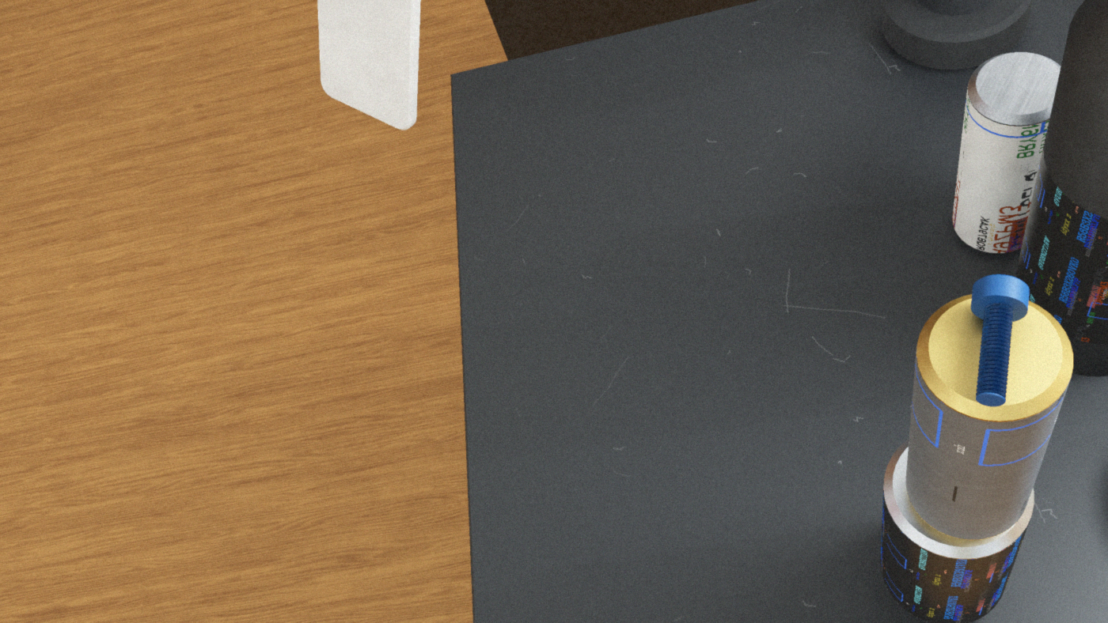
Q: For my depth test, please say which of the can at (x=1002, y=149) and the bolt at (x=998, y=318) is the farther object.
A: can
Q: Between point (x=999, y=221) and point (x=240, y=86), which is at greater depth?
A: point (x=240, y=86)
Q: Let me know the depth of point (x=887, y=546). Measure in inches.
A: 21.6
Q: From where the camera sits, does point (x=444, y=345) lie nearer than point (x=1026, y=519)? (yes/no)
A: No.
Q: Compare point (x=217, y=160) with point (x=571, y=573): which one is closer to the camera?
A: point (x=571, y=573)
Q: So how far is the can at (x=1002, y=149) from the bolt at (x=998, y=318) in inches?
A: 10.3
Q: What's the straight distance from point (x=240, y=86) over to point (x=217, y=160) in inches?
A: 7.0
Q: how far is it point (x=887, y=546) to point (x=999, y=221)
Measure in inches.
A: 9.1
